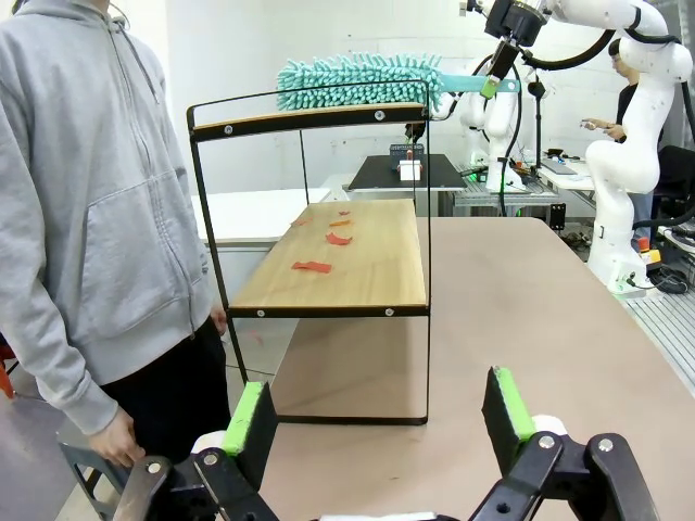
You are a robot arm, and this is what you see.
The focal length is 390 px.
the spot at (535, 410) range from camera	42.0 cm
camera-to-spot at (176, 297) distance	55.3 cm
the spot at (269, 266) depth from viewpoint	47.2 cm
